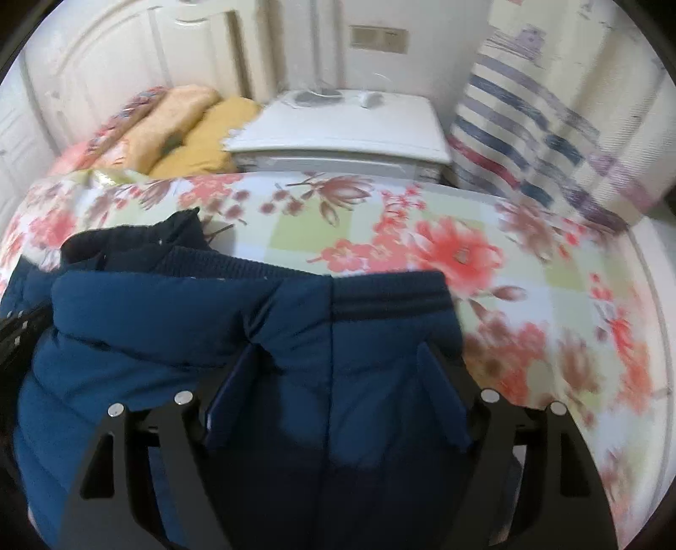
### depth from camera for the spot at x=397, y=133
Approx. 552 mm.

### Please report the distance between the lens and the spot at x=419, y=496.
Approx. 78 mm.

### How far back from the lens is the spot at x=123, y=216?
Approx. 229 mm.

